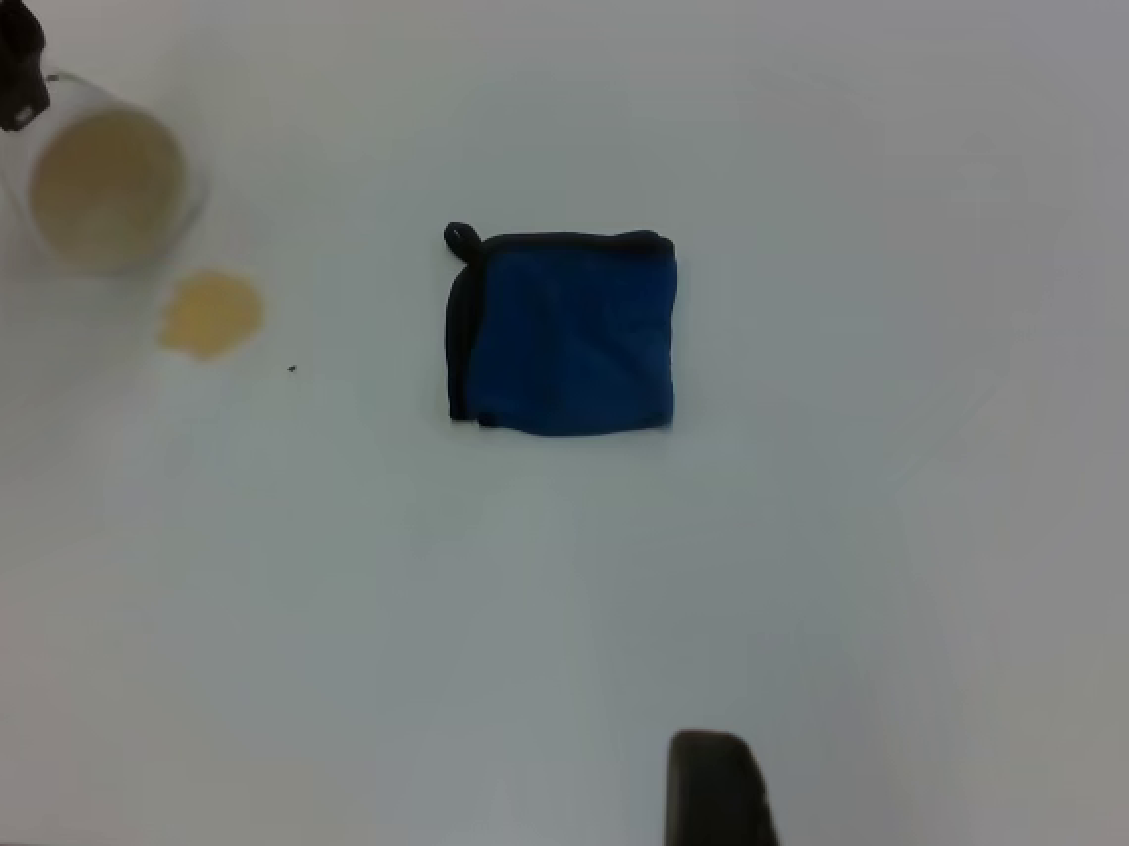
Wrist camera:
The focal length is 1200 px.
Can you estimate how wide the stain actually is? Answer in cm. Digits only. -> 5.0
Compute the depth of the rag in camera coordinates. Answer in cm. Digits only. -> 57.8
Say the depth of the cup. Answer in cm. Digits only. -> 61.7
